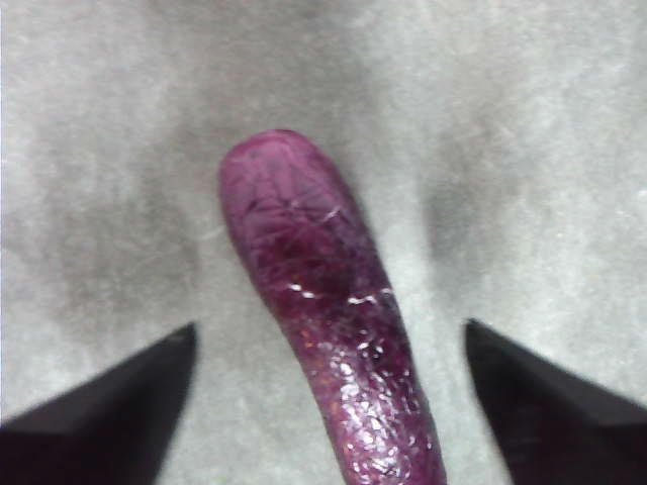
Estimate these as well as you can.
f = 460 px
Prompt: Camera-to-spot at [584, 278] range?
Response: 17.6 cm

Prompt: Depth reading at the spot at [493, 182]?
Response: 17.1 cm

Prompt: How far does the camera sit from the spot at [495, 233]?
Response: 17.2 cm

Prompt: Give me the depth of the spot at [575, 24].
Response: 17.3 cm

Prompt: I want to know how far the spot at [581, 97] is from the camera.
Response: 17.4 cm

